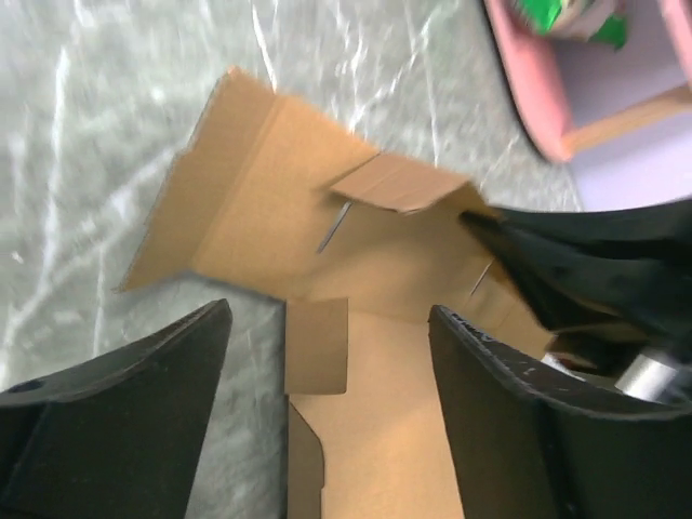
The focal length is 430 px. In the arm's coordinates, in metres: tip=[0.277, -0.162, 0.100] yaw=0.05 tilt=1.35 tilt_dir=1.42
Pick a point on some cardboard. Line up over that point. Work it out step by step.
Cardboard: at (251, 200)
Where the gripper would land: (215, 346)
Error right in the picture ≈ -0.016 m (as if seen from straight overhead; perspective puts the point's pixel right of the landing spot)
Error up in the picture ≈ 0.055 m
Picture right, in the arm's axes = (cos(yaw), sin(yaw)) = (cos(0.05), sin(0.05)) = (0.999, 0.050)
Picture up, in the arm's axes = (-sin(yaw), cos(yaw)) = (-0.050, 0.999)
Move = error right · picture right + error up · picture up = -0.016 · (0.999, 0.050) + 0.055 · (-0.050, 0.999) = (-0.019, 0.054) m
Target = tip + move = (0.277, -0.162) + (-0.019, 0.054) = (0.258, -0.108) m
Distance to move = √((-0.019)² + 0.054²) = 0.057 m
Lined up already (within 0.02 m)? 0.057 ≥ 0.02, so no
